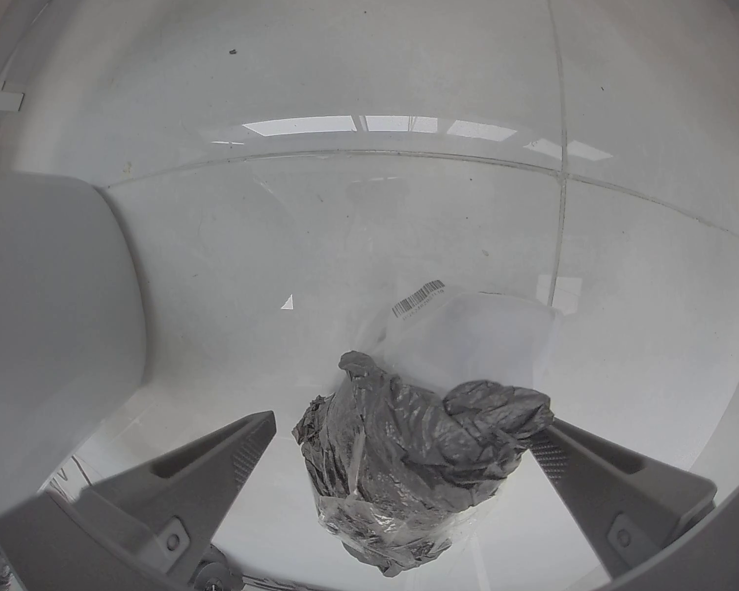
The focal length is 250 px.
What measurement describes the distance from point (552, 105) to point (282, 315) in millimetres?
194

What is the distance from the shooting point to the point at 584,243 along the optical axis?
0.116 meters

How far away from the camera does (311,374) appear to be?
150mm

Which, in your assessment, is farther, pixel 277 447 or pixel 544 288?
pixel 277 447

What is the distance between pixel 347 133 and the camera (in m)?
0.113

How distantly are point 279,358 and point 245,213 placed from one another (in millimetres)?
86

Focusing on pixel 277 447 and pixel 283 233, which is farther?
pixel 277 447

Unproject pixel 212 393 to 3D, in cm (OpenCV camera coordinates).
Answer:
(-11.3, 7.0, 16.2)

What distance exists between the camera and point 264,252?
5.24 inches

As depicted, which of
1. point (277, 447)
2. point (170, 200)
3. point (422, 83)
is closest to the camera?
point (422, 83)

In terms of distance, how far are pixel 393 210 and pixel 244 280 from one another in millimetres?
91

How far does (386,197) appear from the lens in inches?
4.74

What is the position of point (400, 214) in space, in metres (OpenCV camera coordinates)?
(0.015, -0.040, 0.122)

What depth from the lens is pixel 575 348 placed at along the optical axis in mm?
133

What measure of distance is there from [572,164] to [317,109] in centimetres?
14.1

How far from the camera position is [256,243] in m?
0.132

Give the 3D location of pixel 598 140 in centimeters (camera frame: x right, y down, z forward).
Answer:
(13.3, -9.1, 9.9)

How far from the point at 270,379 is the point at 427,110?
17.7 cm

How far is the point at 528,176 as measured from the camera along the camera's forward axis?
111 millimetres

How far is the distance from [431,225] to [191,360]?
7.04 inches

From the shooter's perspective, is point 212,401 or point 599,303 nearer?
point 599,303

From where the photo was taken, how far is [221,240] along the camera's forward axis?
133 millimetres

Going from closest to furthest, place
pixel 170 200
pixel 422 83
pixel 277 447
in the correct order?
pixel 422 83 < pixel 170 200 < pixel 277 447
